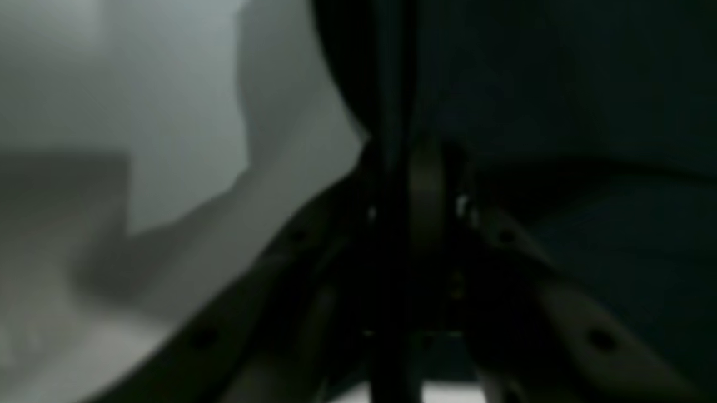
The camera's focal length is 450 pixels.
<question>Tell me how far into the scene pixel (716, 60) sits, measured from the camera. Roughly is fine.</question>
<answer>13 cm.</answer>
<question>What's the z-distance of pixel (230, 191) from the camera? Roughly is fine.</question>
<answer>15 cm.</answer>
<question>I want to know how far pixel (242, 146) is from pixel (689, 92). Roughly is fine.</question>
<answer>15 cm.</answer>
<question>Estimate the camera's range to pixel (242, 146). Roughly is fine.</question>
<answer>15 cm.</answer>
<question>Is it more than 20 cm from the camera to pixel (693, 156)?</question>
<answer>Nope.</answer>
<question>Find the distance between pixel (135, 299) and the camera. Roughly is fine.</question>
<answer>16 cm.</answer>
